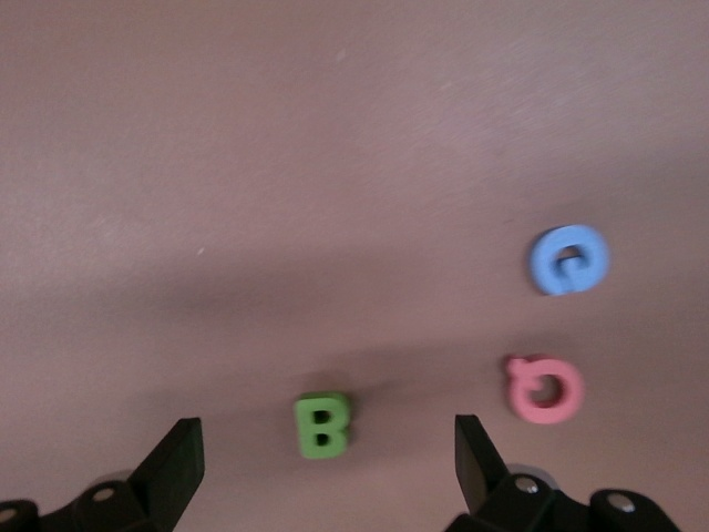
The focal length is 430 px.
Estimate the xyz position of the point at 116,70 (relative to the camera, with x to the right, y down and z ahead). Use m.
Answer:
(-0.108, -0.089, 0.191)

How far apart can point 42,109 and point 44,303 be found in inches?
3.58

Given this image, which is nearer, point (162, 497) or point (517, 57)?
point (162, 497)

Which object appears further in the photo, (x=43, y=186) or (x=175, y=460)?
(x=43, y=186)

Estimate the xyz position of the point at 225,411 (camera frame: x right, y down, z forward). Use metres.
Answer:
(-0.065, 0.071, 0.212)

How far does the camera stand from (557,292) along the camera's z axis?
0.630ft

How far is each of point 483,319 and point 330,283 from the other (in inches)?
2.92

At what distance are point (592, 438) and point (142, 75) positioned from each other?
273mm

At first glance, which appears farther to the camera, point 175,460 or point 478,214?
point 478,214

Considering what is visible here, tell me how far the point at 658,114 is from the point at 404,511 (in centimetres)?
22.3

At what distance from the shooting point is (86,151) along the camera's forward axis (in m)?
0.20

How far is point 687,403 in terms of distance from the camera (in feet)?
0.68

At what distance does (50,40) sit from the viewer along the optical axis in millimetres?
190

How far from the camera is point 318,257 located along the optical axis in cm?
20.0

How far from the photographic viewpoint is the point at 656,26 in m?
0.18

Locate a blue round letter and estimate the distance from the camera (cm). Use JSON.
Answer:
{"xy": [568, 259], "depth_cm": 19.1}

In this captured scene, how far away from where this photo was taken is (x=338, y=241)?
0.20m

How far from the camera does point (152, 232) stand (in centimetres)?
20.0
